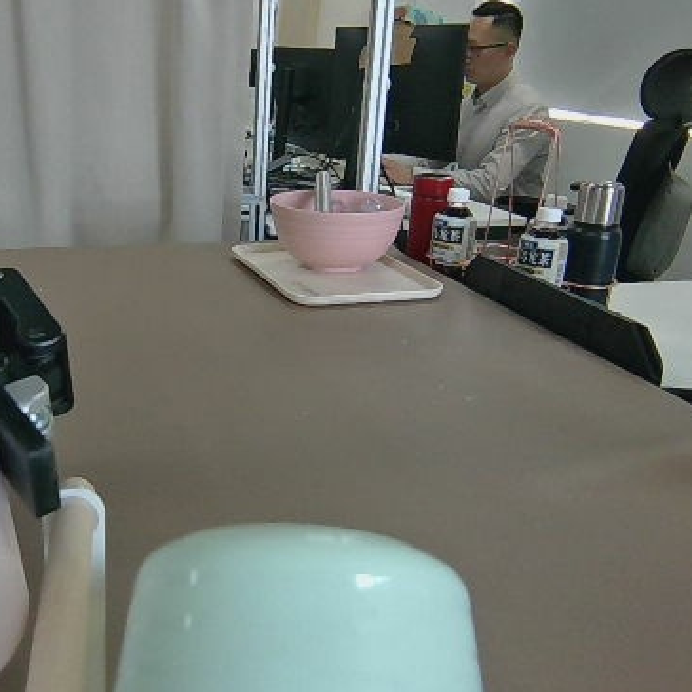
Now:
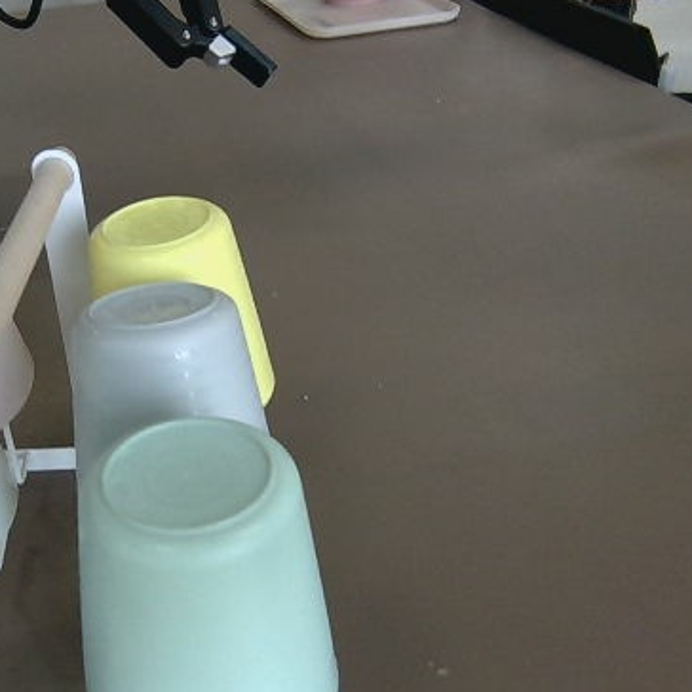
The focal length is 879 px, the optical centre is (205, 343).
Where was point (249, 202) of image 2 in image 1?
[250, 497]
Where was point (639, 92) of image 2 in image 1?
[647, 393]
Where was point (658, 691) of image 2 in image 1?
out of view
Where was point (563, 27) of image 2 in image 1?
[554, 315]
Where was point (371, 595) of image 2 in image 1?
out of view
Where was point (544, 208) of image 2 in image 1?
[586, 530]
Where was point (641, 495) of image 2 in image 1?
out of view
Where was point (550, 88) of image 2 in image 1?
[553, 381]
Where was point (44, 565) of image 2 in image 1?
out of view
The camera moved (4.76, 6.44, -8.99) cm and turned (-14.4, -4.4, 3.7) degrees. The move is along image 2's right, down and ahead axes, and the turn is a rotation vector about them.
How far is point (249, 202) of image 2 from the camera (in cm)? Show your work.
Match in image 1: (250, 497)
Lens distortion: small
Without the rotation = (250, 497) rotated by (14.4, 4.4, -3.7) degrees = (320, 269)
Shift in x = 320 - 249 = 71 px
Pixels from centre = 320 - 205 = 115 px
Depth = (focal length * move right - pixels from centre * move ahead) / shift = (879 * 4.76 - 115 * (-8.99)) / 71 = (4184.04 - (-1033.85)) / 71 = 5217.89 / 71 = 73.5 cm
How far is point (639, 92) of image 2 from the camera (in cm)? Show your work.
Match in image 1: (647, 393)
Lens distortion: small
Without the rotation = (647, 393) rotated by (14.4, 4.4, -3.7) degrees = (742, 134)
Shift in x = 742 - 639 = 103 px
Pixels from centre = 742 - 205 = 537 px
Depth = (focal length * move right - pixels from centre * move ahead) / shift = (879 * 4.76 - 537 * (-8.99)) / 103 = (4184.04 - (-4827.63)) / 103 = 9011.67 / 103 = 87.5 cm
